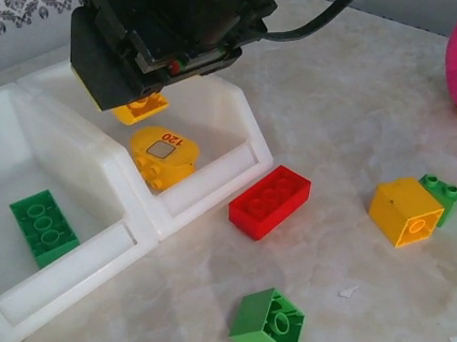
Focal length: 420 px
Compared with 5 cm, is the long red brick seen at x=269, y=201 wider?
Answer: no
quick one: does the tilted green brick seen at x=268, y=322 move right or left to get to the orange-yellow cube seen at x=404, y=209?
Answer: right
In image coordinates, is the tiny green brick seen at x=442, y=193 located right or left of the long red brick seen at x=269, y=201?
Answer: right
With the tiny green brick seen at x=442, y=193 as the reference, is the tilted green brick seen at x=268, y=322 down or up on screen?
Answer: down
